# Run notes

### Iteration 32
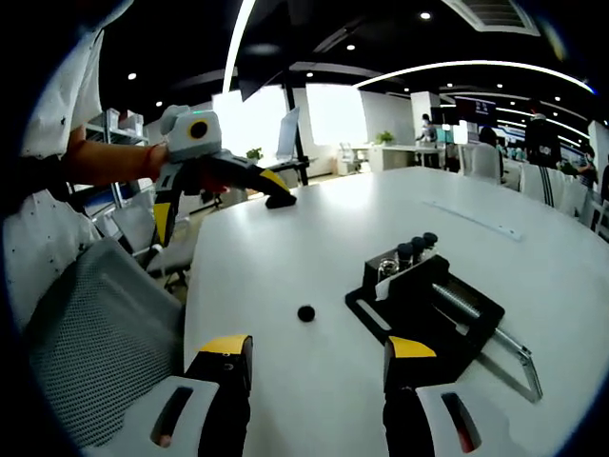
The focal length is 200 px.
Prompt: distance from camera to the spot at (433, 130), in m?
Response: around 3.33 meters

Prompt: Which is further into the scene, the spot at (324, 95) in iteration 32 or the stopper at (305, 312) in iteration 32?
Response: the spot at (324, 95) in iteration 32


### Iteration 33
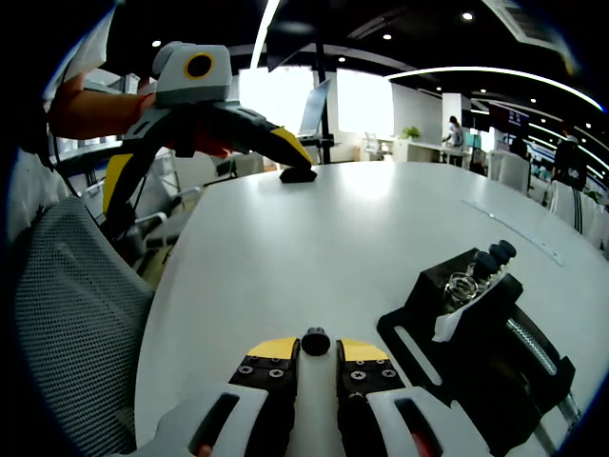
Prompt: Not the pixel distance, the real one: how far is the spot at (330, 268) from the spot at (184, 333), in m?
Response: around 0.15 meters

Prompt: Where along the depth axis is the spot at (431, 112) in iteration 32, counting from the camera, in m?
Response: around 2.83 meters

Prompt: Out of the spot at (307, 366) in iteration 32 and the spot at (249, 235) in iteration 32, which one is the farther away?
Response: the spot at (249, 235) in iteration 32


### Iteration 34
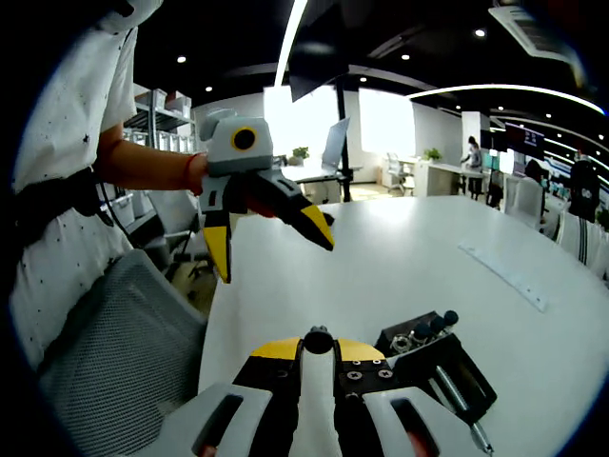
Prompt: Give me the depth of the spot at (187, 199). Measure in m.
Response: around 1.64 meters

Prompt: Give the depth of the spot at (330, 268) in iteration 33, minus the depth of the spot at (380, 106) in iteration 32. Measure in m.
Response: -4.56 meters

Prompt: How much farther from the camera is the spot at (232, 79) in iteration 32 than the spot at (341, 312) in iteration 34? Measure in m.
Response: 2.68 meters

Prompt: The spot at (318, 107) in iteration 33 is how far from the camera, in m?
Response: around 0.69 meters

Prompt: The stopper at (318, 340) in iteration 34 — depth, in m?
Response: around 0.12 meters

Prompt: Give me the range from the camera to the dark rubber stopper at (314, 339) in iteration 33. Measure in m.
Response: around 0.12 meters

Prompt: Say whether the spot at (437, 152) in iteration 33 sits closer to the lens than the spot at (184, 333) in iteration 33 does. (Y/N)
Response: N

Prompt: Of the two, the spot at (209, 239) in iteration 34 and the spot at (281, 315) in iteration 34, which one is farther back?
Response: the spot at (281, 315) in iteration 34

